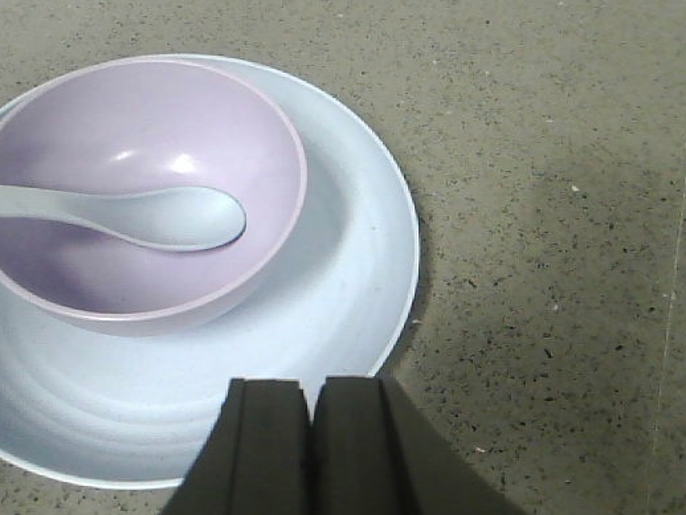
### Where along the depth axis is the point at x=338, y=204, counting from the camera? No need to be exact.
32 centimeters

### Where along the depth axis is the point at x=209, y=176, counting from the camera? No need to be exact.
32 centimeters

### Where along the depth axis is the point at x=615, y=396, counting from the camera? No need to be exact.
29 centimeters

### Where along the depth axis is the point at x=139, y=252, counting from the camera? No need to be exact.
30 centimeters

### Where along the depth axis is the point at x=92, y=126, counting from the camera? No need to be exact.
30 centimeters

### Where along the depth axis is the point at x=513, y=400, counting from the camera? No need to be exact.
29 centimeters

